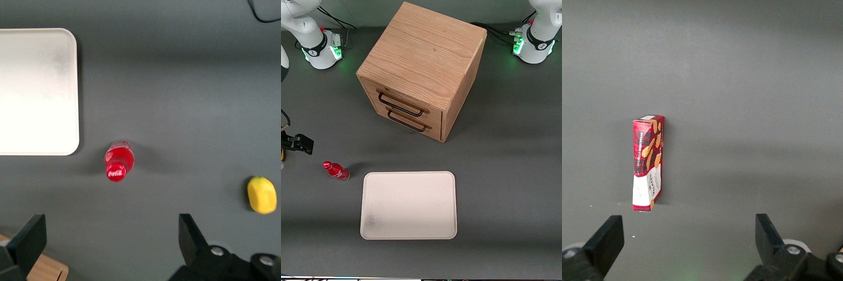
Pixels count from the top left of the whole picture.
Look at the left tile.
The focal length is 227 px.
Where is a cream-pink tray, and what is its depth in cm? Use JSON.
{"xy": [4, 87], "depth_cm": 48.9}
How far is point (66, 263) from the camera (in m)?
0.540
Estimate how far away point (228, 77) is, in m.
0.478
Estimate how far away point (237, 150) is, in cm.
49.8
